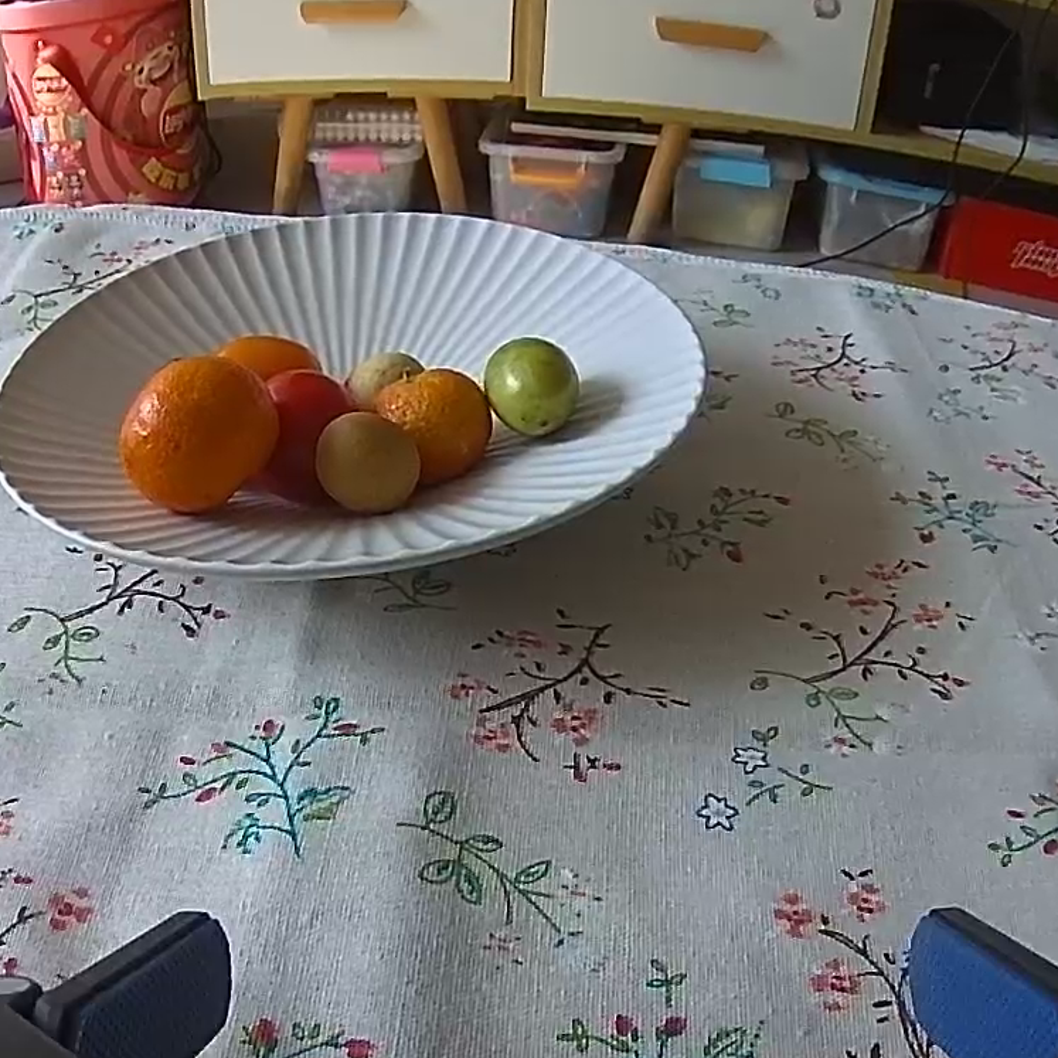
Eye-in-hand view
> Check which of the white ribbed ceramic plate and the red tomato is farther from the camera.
The white ribbed ceramic plate.
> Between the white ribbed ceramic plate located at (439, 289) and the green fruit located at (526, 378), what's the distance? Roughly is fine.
Approximately 9 centimeters.
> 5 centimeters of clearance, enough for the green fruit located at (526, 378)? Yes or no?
Yes.
